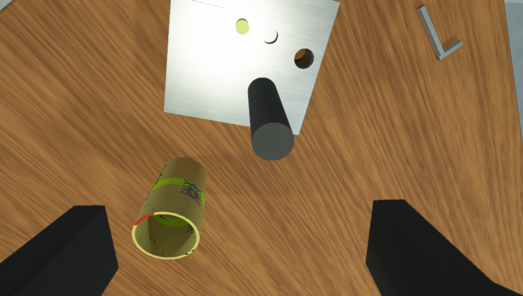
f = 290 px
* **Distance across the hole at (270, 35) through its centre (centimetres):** 1
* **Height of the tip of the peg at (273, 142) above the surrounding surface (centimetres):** 7
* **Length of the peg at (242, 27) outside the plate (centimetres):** 1
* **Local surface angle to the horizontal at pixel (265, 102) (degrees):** 90
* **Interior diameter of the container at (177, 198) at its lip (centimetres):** 4
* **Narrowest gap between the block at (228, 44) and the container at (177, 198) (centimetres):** 5
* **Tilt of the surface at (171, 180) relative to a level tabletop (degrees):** 88
